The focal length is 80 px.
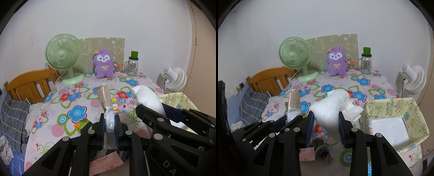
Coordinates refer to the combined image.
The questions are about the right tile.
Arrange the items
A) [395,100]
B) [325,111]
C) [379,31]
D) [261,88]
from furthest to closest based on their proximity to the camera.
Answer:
[261,88]
[379,31]
[395,100]
[325,111]

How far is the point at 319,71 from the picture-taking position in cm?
67.4

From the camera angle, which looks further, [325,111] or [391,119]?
[391,119]

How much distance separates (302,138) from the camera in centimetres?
7.0

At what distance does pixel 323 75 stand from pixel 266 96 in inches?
30.07

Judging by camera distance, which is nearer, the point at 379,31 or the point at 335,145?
the point at 335,145

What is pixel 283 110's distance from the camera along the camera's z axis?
36.8 centimetres

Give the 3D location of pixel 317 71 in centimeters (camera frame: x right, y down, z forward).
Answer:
(-6.6, -18.6, 69.9)

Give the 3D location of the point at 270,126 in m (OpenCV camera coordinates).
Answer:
(-0.088, 0.053, 0.103)

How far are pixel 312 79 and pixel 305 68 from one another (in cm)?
10.2

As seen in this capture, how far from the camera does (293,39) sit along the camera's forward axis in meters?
0.374

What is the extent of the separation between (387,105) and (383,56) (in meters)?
0.572

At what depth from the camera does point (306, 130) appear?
0.078 meters

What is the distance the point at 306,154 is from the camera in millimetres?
173

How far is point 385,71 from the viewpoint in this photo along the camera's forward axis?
60.0 cm

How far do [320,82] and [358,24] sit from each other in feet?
1.727

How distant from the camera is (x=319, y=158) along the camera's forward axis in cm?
18.5
